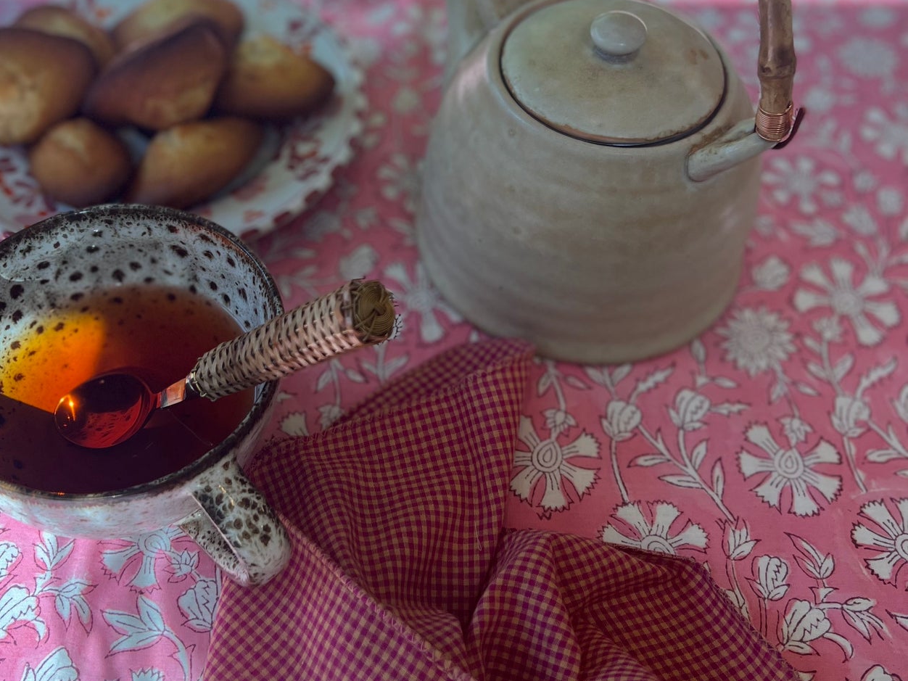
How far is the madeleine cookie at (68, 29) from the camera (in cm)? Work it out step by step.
Endpoints: (25, 10), (114, 55)
Physical size ≈ 6.3 cm
Size in the image = √((114 - 25)² + (55 - 10)²) = 100 px
Focal length ≈ 1050 px
Distance from the camera = focal length · physical size / size in the image = 1050 · 6.3 / 100 = 66.2 cm
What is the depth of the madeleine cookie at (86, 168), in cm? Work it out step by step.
Endpoints: (29, 162), (131, 162)
Physical size ≈ 5.8 cm
Size in the image = 131 - 29 = 102 px
Distance from the camera = focal length · physical size / size in the image = 1050 · 5.8 / 102 = 59.7 cm
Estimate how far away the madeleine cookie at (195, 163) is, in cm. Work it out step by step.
Endpoints: (135, 178), (258, 149)
Physical size ≈ 7.2 cm
Size in the image = √((258 - 135)² + (178 - 149)²) = 126 px
Distance from the camera = focal length · physical size / size in the image = 1050 · 7.2 / 126 = 60.0 cm
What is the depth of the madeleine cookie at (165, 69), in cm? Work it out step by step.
Endpoints: (85, 112), (226, 44)
Physical size ≈ 9.1 cm
Size in the image = √((226 - 85)² + (112 - 44)²) = 157 px
Distance from the camera = focal length · physical size / size in the image = 1050 · 9.1 / 157 = 60.9 cm
